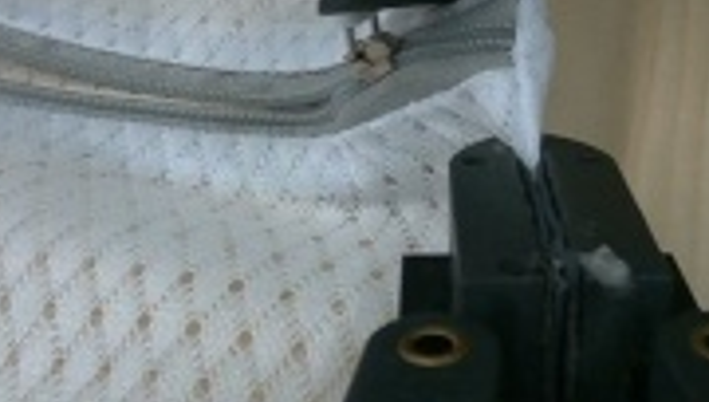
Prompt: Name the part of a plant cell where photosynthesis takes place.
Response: The chloroplast

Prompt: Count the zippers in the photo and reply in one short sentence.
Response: There is one zipper.

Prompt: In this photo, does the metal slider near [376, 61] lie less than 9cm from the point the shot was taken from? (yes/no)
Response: No.

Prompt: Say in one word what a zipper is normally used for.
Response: Fastening

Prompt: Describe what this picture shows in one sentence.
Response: Black gripper jaws pinch the edge of a white fabric with small holes and a grey zipper running across it.

